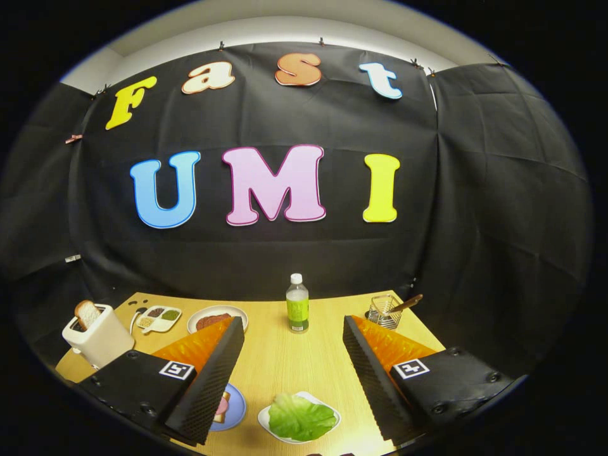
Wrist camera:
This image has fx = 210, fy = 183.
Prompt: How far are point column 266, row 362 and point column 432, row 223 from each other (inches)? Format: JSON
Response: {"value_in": 35.0}

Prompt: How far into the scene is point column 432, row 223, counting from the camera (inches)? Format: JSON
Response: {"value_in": 32.0}

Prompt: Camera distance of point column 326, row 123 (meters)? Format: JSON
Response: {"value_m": 0.682}

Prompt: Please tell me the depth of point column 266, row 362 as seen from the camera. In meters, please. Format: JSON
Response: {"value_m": 0.411}

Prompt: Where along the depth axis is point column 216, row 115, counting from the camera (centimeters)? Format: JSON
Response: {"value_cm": 62.1}

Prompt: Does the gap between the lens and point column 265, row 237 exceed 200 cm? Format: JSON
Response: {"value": false}

